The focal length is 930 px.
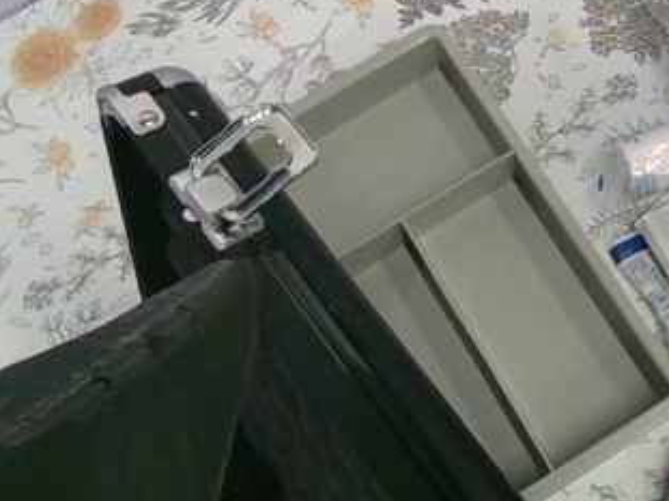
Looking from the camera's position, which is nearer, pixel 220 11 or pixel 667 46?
pixel 667 46

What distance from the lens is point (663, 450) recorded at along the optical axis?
0.431m

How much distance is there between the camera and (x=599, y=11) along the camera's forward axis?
0.498 m

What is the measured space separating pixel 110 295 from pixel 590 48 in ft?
0.966

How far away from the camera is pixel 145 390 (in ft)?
0.356

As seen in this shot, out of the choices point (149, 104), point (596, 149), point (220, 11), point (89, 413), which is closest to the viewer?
point (89, 413)

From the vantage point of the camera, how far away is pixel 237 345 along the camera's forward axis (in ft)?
0.473

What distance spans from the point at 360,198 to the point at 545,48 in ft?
0.436

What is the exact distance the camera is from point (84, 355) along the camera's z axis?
108mm

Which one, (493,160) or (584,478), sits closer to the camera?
(584,478)

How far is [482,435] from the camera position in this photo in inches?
17.88

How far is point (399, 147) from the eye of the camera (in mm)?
507

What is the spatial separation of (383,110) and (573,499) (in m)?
0.228

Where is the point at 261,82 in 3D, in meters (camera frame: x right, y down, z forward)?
(-0.040, -0.097, 0.543)

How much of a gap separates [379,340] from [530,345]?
219mm

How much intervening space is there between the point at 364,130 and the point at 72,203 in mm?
171

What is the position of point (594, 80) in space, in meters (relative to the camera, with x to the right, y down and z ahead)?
(0.143, -0.093, 0.488)

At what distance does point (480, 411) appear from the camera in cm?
45.8

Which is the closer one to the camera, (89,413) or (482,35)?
(89,413)

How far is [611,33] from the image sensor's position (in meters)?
0.493

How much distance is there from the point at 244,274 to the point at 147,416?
0.041m

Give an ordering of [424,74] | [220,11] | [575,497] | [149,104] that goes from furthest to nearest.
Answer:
[220,11] → [424,74] → [575,497] → [149,104]

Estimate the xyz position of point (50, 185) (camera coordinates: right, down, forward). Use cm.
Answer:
(-15.8, -3.8, 56.0)
